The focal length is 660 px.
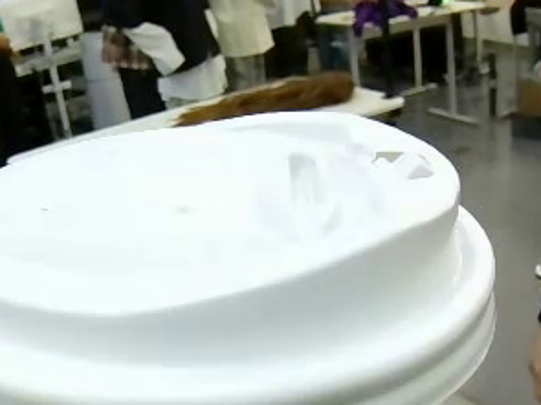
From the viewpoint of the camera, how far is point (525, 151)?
166.10 inches

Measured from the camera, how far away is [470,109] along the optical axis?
506.6 centimetres

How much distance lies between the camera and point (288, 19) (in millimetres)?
4711

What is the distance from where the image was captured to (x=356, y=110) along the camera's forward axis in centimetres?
210.6

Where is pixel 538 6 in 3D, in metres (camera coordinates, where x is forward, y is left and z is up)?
(4.078, -1.791, 1.309)

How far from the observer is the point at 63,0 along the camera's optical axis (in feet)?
15.868

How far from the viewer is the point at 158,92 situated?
331.0 cm

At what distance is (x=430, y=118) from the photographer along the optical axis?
4.967m

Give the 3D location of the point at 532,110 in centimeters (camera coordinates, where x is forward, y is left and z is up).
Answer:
(455.3, -189.3, 68.2)

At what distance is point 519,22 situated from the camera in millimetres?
4271

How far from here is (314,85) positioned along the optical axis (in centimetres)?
219.8

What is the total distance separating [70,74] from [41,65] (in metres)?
0.329

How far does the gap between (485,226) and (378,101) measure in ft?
4.476

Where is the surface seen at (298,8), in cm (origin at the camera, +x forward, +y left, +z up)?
(471.3, -22.6, 140.2)
